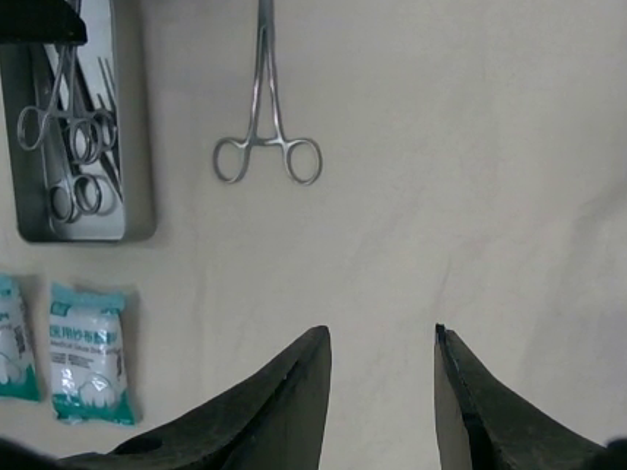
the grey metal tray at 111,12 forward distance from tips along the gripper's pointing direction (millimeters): 271
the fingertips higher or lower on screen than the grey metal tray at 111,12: lower
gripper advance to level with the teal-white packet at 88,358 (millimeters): 122
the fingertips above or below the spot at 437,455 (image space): above
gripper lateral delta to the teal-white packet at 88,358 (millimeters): left: 210
